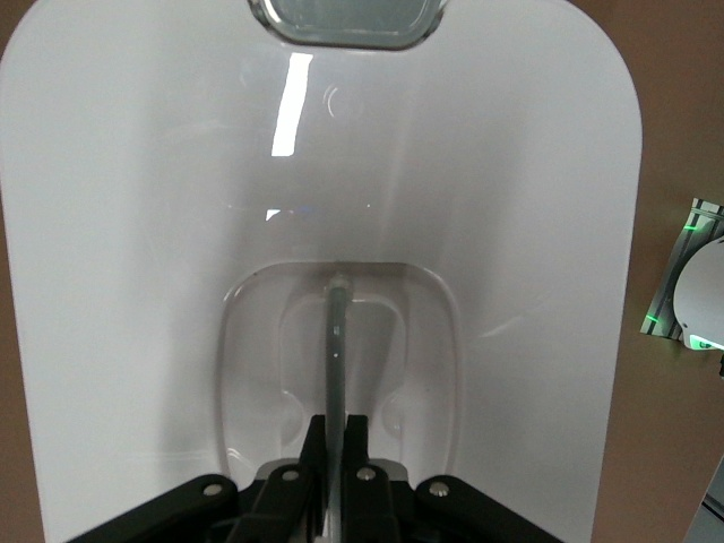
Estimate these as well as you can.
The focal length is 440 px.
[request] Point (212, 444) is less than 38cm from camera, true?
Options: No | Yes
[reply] Yes
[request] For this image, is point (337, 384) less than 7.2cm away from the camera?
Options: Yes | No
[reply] No
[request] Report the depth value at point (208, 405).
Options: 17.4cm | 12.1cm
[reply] 17.4cm
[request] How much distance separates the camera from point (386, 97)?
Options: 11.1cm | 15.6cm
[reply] 15.6cm
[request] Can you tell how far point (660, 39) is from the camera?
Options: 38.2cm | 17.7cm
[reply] 38.2cm
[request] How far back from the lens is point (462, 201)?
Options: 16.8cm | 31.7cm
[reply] 16.8cm
